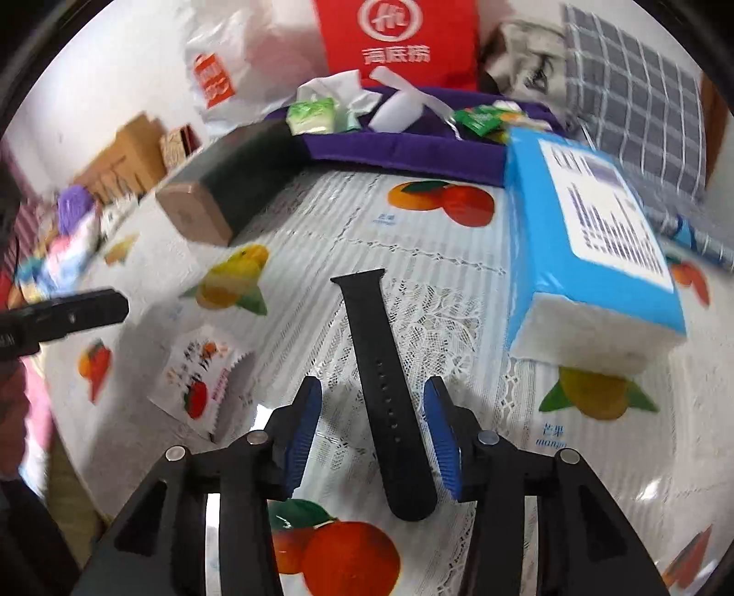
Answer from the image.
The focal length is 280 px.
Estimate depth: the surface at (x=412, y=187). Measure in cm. 21.3
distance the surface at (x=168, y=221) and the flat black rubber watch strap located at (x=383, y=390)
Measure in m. 0.315
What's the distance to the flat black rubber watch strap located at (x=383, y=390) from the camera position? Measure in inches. 5.1
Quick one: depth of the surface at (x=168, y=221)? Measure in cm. 25.9
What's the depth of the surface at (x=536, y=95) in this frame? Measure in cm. 24.7
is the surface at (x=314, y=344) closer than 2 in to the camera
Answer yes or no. no
